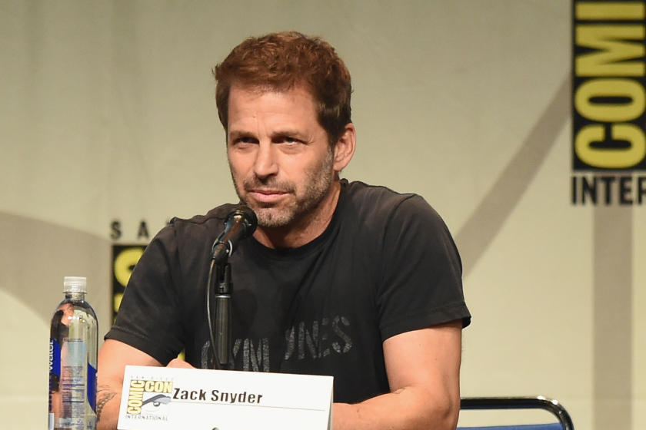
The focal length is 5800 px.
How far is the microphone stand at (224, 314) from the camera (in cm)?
760.7
